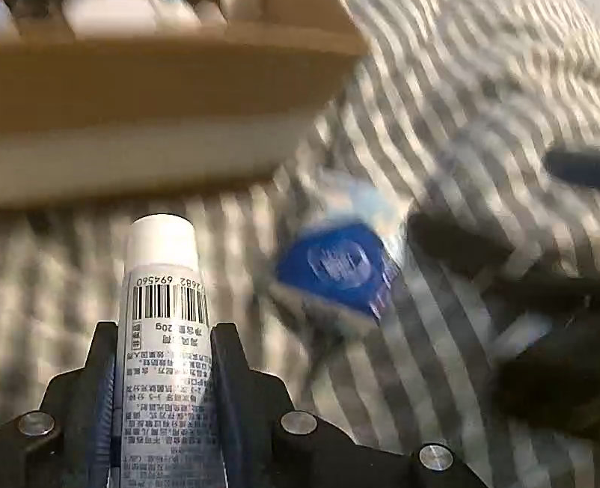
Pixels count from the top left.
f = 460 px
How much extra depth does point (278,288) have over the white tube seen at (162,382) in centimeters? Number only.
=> 12.1
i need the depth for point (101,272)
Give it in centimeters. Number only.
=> 19.6
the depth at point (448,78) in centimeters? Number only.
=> 29.4
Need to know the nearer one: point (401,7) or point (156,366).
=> point (156,366)
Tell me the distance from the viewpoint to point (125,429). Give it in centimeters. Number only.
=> 8.6
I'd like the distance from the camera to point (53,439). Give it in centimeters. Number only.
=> 6.8
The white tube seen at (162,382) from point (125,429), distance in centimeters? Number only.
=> 1.3
